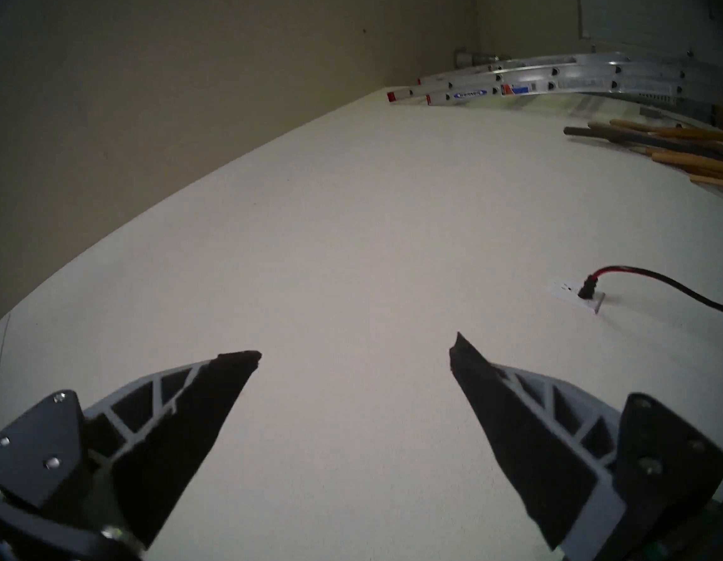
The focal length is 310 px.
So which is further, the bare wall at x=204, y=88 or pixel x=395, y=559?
The bare wall at x=204, y=88
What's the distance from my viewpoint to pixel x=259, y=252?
40.7 inches
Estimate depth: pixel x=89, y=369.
30.8 inches
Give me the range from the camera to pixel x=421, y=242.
35.0 inches
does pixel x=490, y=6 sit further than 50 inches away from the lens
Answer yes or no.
Yes
